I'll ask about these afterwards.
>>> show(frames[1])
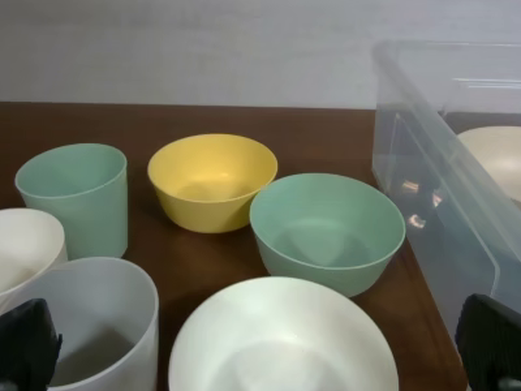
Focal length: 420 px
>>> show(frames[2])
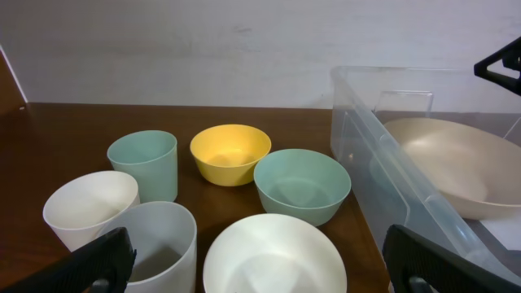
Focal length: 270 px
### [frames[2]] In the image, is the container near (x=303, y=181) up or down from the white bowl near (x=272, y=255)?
up

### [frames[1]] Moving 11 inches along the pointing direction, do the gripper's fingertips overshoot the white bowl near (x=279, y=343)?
yes

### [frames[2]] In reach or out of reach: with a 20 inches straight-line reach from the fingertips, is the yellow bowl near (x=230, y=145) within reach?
yes

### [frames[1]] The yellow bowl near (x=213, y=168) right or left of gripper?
left

